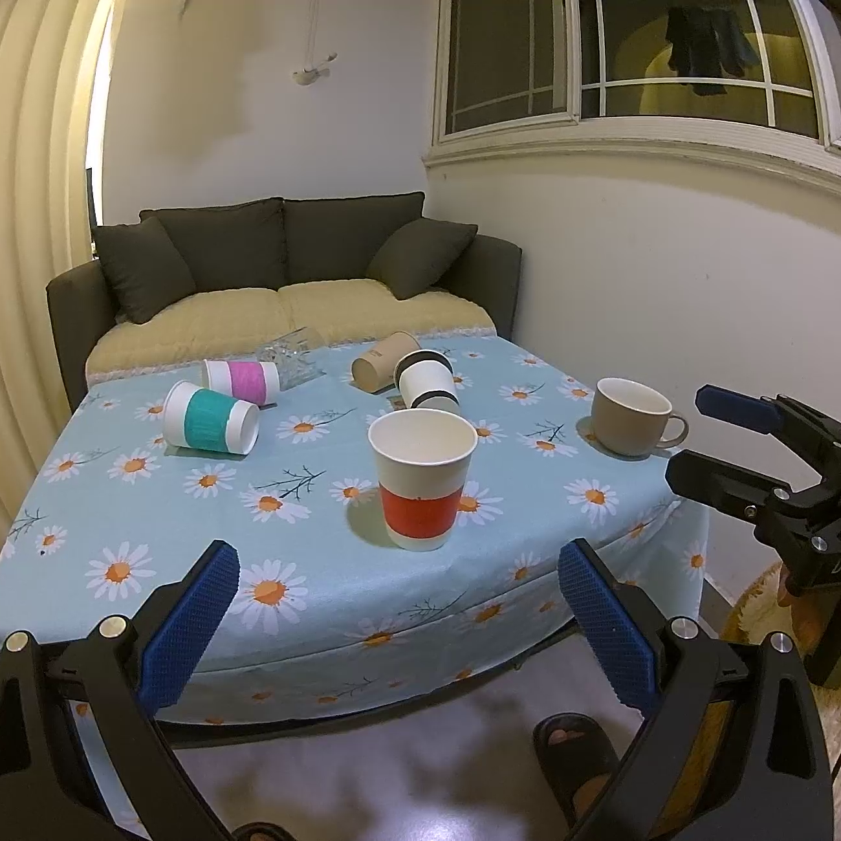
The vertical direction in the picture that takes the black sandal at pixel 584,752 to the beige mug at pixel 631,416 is up.
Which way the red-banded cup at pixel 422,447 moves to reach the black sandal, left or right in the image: right.
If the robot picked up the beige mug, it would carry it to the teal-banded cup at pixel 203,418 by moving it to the left in the frame.
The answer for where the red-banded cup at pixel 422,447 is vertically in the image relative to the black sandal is up.
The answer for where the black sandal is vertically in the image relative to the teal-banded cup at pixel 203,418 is down.
